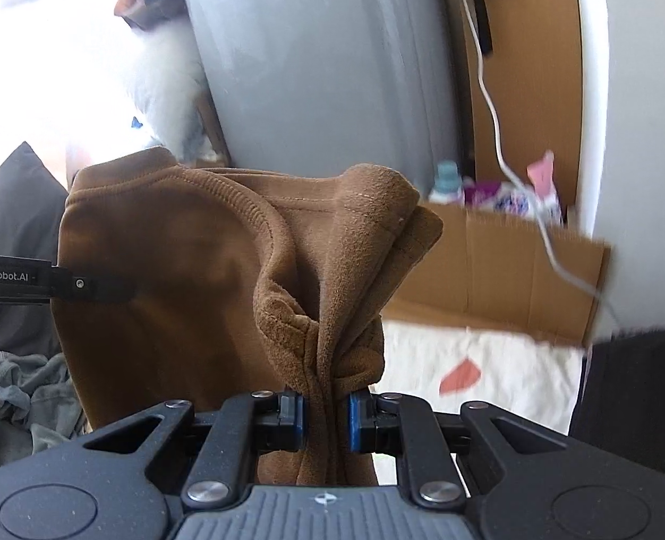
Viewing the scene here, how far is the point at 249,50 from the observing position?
2.217ft

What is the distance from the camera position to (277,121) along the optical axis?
756 millimetres

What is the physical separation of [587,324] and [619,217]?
0.20m

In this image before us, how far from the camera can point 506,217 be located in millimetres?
570

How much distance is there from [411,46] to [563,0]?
0.34 metres

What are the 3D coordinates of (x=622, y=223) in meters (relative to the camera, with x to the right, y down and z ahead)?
(0.411, -0.070, 0.449)

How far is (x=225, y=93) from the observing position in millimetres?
783

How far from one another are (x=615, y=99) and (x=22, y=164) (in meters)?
1.12

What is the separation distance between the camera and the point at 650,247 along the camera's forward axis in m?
0.44

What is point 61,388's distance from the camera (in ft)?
2.08

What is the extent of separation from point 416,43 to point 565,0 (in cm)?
32.7

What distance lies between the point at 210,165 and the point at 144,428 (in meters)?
0.86

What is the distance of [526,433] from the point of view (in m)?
0.07

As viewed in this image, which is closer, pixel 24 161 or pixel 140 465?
pixel 140 465

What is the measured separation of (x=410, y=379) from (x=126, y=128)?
1.05 m

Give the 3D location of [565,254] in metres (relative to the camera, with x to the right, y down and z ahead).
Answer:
(0.344, -0.025, 0.514)

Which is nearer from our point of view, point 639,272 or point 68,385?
point 639,272

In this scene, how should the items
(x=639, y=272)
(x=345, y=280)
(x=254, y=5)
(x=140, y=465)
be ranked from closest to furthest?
(x=140, y=465) → (x=345, y=280) → (x=639, y=272) → (x=254, y=5)

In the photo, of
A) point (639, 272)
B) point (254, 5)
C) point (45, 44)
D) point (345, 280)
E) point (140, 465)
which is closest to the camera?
point (140, 465)

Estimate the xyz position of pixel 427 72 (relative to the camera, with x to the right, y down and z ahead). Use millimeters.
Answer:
(179, -374, 669)

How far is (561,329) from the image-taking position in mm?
603

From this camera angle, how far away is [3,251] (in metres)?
0.64
